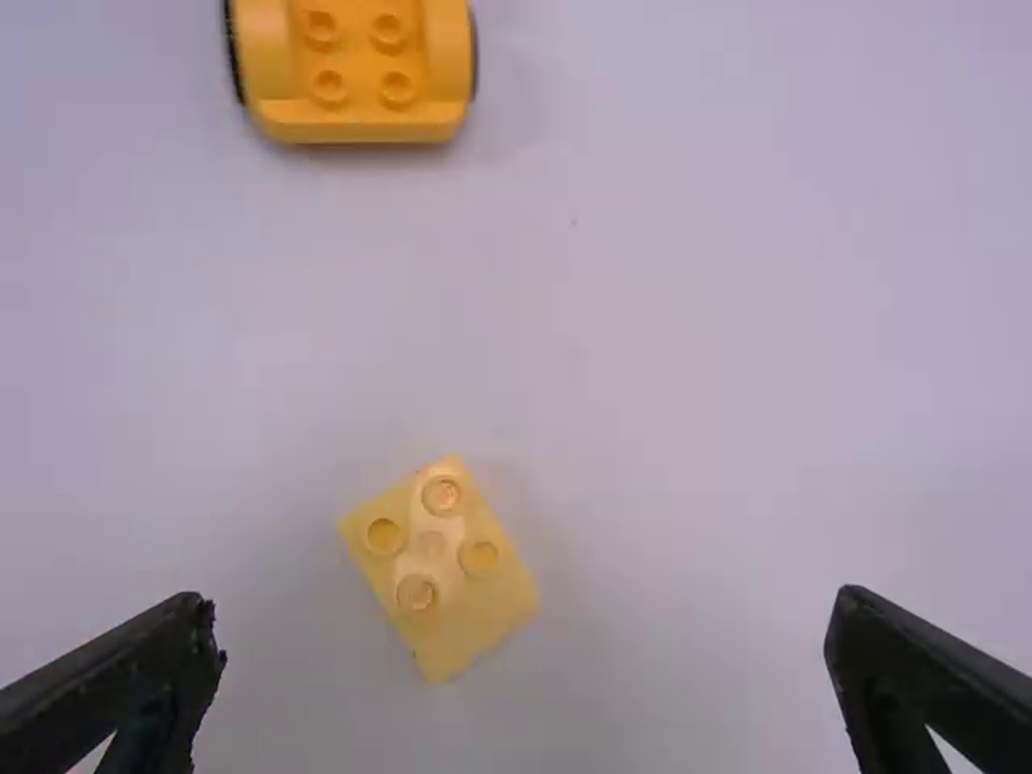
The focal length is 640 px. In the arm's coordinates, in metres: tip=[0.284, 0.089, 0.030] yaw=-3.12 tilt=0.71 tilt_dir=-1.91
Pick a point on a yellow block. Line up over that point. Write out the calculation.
Yellow block: pixel (439, 565)
Spot straight below the gripper: (459, 594)
Error right in the image ≈ -0.005 m
Error up in the image ≈ 0.007 m
Image right, in the arm's axes = (cos(yaw), sin(yaw)) = (cos(-3.12), sin(-3.12)) = (-1.000, -0.022)
Image up, in the arm's axes = (-sin(yaw), cos(yaw)) = (0.022, -1.000)
Move = error right * image right + error up * image up = -0.005 * (-1.000, -0.022) + 0.007 * (0.022, -1.000) = (0.005, -0.007) m
New position = tip + move = (0.284, 0.089) + (0.005, -0.007) = (0.289, 0.082) m
Distance to move = sqrt(0.005^2 + (-0.007)^2) = 0.009 m
Lined up before the move (within 0.02 m)? 0.009 < 0.02, so yes
